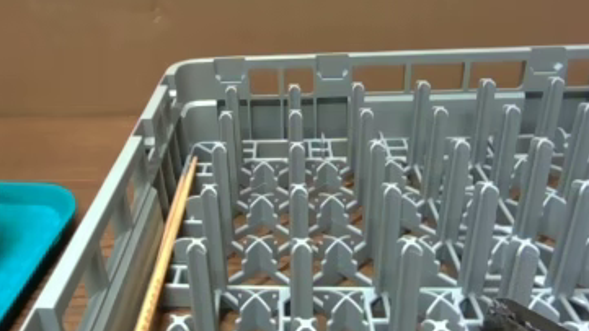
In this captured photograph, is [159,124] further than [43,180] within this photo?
No

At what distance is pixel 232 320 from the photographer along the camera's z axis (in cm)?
33.6

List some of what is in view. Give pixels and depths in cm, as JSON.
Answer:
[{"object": "thin wooden stick", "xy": [160, 273], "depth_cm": 33.5}]

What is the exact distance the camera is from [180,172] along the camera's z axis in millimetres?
455

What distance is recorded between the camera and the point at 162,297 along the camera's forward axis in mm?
327

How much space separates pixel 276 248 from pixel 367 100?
186mm

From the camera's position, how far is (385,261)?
0.34m

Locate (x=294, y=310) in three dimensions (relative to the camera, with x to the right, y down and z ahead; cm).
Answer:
(-0.1, 8.3, 31.2)

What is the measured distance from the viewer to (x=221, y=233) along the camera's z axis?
0.33m

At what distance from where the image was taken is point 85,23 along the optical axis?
57.3 cm

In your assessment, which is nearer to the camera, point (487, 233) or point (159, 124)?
point (487, 233)

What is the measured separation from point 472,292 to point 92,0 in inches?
18.75

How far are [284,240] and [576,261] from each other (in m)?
0.19

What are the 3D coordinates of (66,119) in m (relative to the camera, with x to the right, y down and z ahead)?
(-0.283, -0.056, 0.623)

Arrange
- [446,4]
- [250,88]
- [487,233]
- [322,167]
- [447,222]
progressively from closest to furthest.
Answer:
[487,233]
[447,222]
[322,167]
[250,88]
[446,4]

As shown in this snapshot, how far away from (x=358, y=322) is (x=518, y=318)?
0.24m

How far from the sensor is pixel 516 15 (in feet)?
1.93

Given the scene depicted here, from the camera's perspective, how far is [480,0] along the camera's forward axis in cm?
57.8
